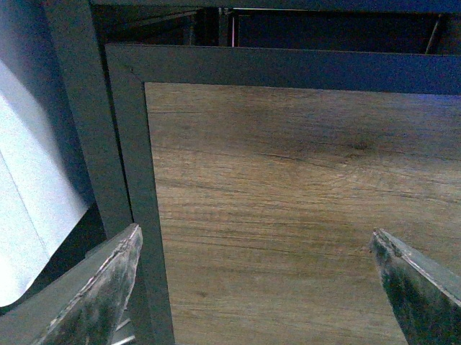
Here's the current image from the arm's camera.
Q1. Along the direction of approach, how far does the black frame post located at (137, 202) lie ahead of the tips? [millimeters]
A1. Around 140 millimeters to go.

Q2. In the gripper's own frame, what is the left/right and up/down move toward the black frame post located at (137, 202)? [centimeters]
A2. You'd move 9.4 centimeters to the left and 8.5 centimeters down.

